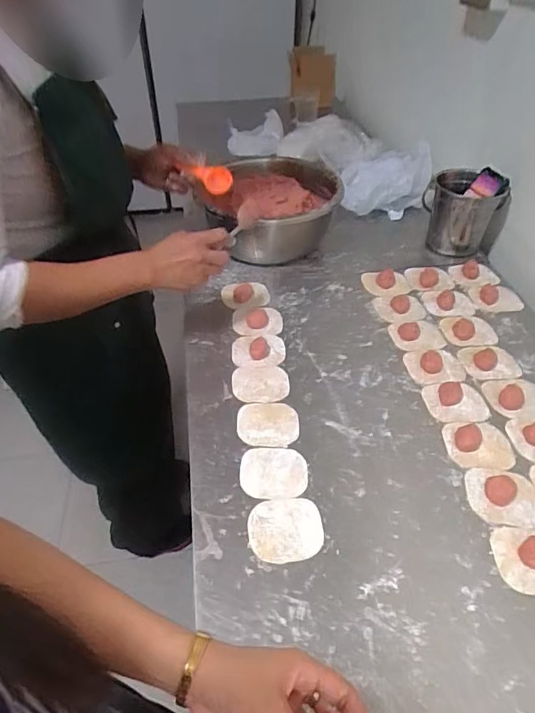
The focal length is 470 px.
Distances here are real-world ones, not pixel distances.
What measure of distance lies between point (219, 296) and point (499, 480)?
53.6 cm

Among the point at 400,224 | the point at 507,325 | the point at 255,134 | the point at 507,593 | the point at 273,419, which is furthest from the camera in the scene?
the point at 255,134

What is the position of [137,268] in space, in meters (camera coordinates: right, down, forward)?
(-0.170, -0.114, 0.618)

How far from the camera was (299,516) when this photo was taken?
54.8 cm

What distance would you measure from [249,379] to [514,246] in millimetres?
574

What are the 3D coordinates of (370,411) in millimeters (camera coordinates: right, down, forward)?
(144, 77, 664)

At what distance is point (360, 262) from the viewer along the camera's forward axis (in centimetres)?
95.6

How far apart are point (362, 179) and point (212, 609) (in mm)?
903

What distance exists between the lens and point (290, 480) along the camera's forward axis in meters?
0.582

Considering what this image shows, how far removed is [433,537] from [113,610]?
0.352 m

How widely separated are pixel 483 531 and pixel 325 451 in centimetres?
20.2

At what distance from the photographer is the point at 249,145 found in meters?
1.347

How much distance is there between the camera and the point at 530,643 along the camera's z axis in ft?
1.492

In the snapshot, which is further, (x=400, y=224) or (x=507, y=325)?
(x=400, y=224)

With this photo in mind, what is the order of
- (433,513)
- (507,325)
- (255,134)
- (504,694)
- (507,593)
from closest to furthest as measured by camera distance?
(504,694) < (507,593) < (433,513) < (507,325) < (255,134)

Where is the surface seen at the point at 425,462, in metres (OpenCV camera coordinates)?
(0.201, 0.135, 0.603)

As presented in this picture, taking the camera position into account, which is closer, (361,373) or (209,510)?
(209,510)

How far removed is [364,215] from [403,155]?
171mm

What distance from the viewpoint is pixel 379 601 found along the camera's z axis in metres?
0.483

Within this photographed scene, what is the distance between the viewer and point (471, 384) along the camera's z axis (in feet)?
2.281

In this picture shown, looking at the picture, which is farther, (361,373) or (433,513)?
(361,373)

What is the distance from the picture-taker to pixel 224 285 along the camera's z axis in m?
0.878

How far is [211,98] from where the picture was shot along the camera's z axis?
137.1 cm
